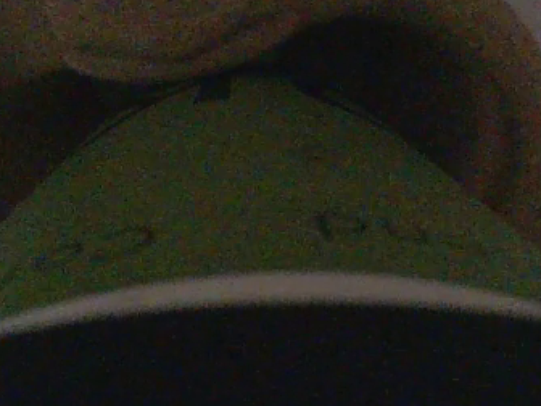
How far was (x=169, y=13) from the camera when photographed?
8.8 cm

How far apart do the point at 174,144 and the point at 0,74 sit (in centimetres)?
3.7

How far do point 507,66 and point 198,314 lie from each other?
7.6cm

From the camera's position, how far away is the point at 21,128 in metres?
0.113

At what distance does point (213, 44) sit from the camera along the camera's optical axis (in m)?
0.093

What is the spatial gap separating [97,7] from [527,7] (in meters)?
0.084

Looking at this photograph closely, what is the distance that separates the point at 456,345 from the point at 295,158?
34 mm

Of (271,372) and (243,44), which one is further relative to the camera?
(243,44)

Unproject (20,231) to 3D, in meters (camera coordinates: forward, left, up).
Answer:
(0.070, 0.028, -0.003)

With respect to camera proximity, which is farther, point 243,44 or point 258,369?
point 243,44

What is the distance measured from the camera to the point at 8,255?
6.5 cm

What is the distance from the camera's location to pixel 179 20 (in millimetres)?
89

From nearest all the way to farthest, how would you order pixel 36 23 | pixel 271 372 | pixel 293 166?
1. pixel 271 372
2. pixel 293 166
3. pixel 36 23

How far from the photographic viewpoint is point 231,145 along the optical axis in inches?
3.09

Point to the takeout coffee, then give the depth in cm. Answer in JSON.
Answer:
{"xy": [240, 195], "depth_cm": 6.5}

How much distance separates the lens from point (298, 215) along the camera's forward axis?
61 mm

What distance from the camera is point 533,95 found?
0.342ft

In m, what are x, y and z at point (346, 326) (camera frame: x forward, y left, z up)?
(0.048, -0.006, -0.009)
